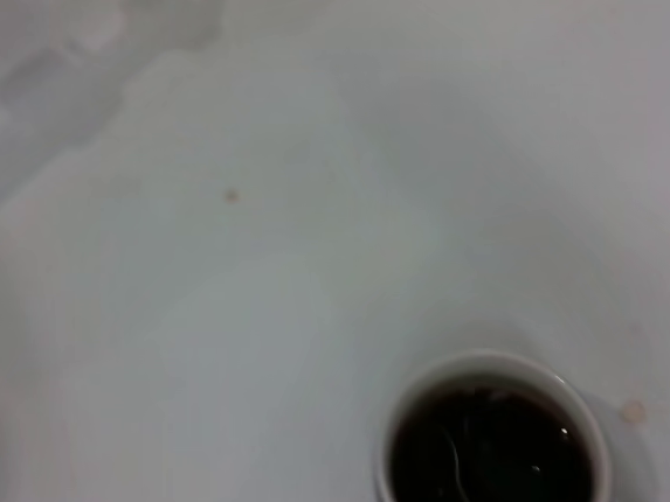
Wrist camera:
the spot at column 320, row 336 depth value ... 0.377 m
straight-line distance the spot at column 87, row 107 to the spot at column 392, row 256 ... 0.250 m
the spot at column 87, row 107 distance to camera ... 0.496 m
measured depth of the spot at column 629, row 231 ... 0.376 m
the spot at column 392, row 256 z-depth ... 0.394 m
